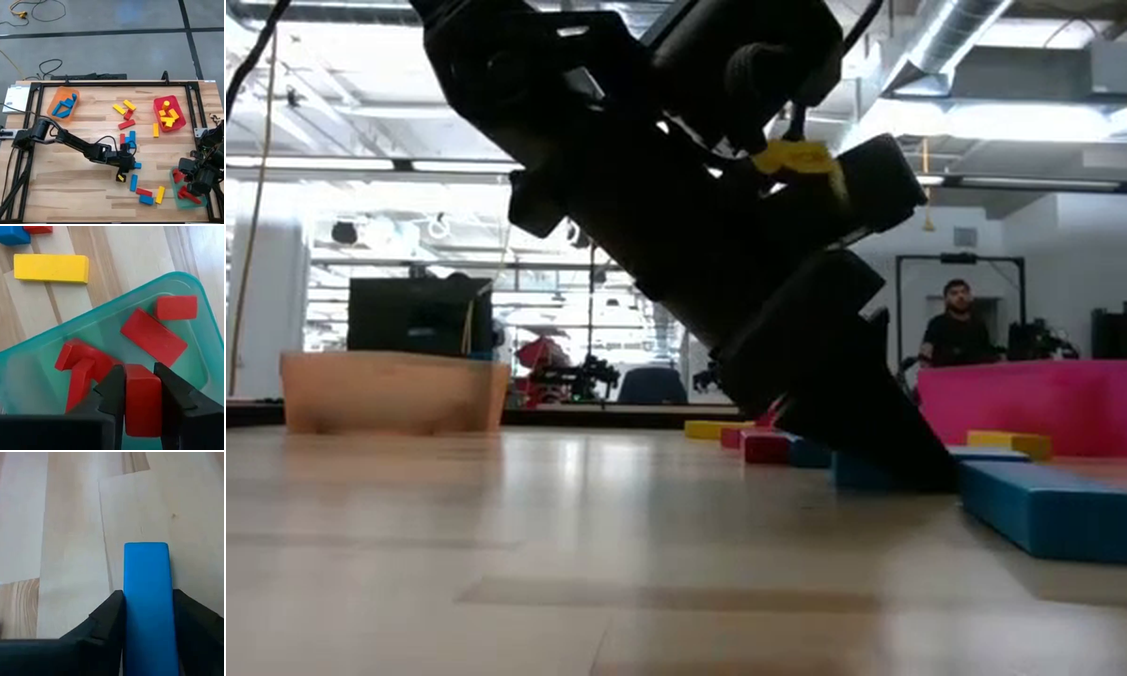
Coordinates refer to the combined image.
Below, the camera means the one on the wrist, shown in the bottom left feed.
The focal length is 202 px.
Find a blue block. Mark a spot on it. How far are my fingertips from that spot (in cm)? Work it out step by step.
Where the fingertips would meet: at (148, 601), depth ≈ 11.0 cm
Blue block: at (146, 598), depth ≈ 9.3 cm
Ahead = object depth - fingertip depth = 9.3 - 11.0 = -1.7 cm
Right of the fingertips ≈ -0.3 cm
Down from the fingertips ≈ -0.4 cm
Total distance = sqrt(ahead^2 + right^2 + down^2) = sqrt((-1.7)^2 + (-0.3)^2 + (-0.4)^2) = 1.8 cm
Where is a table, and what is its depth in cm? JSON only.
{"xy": [54, 526], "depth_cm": 13.9}
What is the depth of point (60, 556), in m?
0.128
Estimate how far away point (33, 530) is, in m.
0.139
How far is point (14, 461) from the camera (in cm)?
17.3
